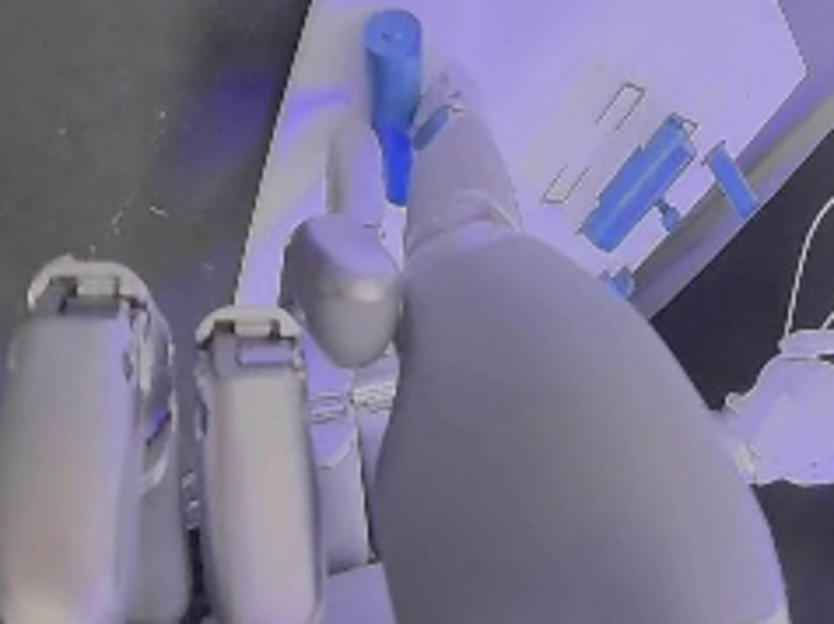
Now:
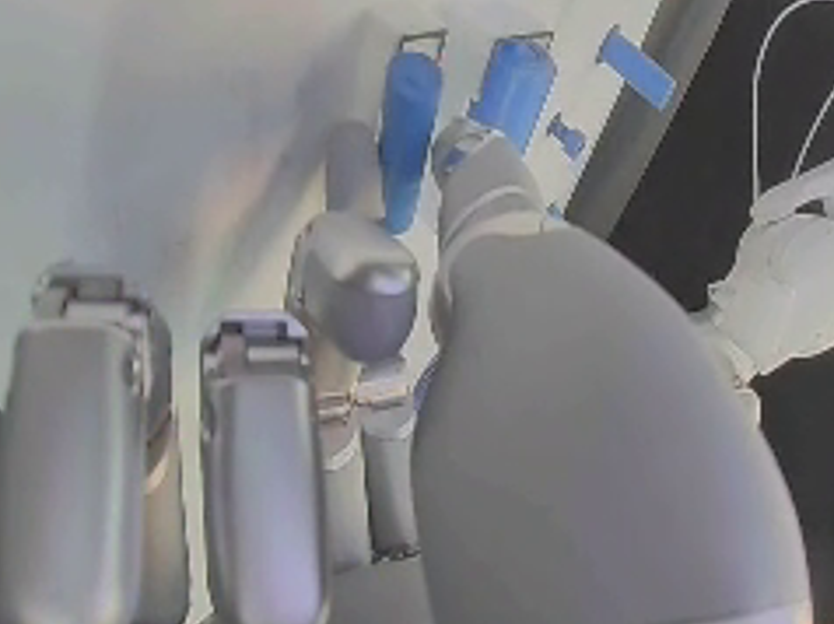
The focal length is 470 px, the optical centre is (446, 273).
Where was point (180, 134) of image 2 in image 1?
[497, 64]
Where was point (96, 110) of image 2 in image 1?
[472, 15]
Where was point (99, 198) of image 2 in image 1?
[438, 72]
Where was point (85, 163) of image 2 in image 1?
[447, 43]
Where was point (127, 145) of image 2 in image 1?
[471, 49]
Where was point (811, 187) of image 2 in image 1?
out of view
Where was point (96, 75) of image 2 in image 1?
out of view
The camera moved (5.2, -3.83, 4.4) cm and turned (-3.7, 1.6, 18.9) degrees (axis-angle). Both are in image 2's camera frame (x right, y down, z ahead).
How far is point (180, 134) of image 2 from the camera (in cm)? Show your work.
Match in image 1: (497, 64)
Lens distortion: too large to triangulate
Depth by eye ≈ 9.3 cm
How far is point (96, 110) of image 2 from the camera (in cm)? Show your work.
Match in image 1: (472, 15)
Lens distortion: too large to triangulate
Depth by eye ≈ 7.5 cm
